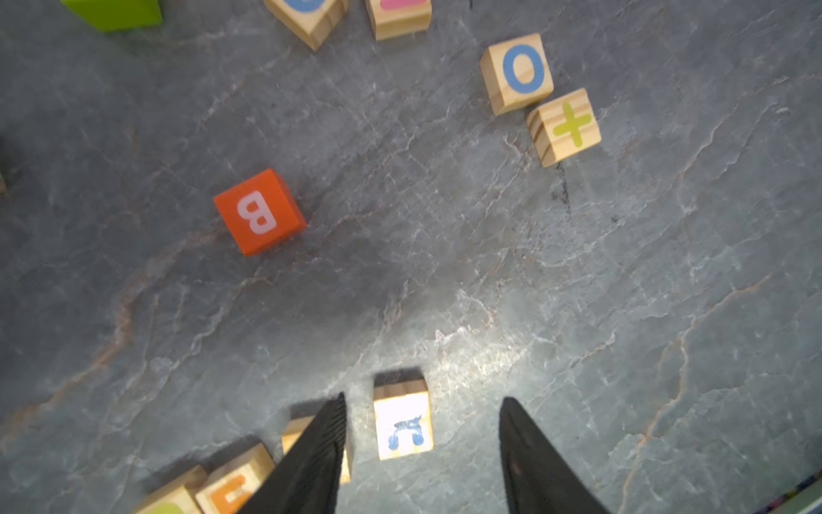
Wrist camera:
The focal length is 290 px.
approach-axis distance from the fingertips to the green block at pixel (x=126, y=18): 10.4 cm
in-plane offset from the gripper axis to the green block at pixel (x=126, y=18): 13.3 cm to the left / 11.9 cm up
